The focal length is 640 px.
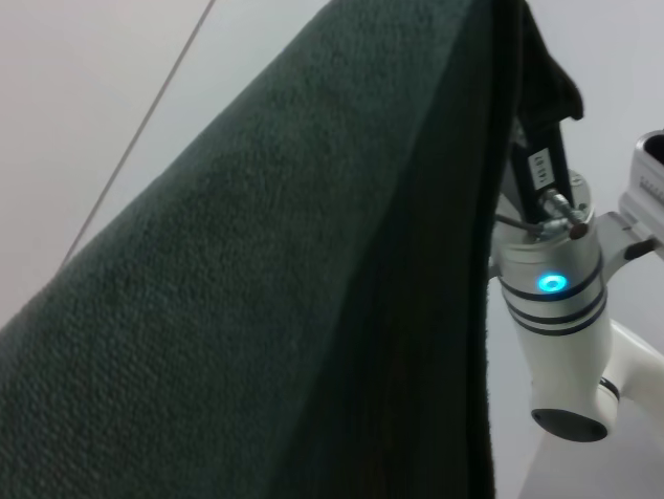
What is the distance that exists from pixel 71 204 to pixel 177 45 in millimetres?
178

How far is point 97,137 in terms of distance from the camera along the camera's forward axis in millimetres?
554

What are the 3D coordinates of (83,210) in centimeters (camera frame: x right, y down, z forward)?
(-21.7, -3.4, 55.9)

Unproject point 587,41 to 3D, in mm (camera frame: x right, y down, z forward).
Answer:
(343, -280, 872)

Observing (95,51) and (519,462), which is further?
(519,462)

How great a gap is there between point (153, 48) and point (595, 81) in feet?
1.894

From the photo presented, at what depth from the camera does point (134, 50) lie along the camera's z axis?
563 millimetres

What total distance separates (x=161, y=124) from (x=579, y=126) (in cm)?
53.3

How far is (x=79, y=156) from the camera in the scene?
54.4cm

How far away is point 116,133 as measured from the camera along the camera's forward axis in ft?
1.863

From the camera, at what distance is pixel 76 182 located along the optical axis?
0.548 metres

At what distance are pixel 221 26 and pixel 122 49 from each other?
120 millimetres

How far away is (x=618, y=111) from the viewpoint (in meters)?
0.836

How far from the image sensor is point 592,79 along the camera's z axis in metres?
0.854

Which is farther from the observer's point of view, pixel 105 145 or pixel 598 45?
pixel 598 45

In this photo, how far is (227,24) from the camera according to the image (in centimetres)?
64.3
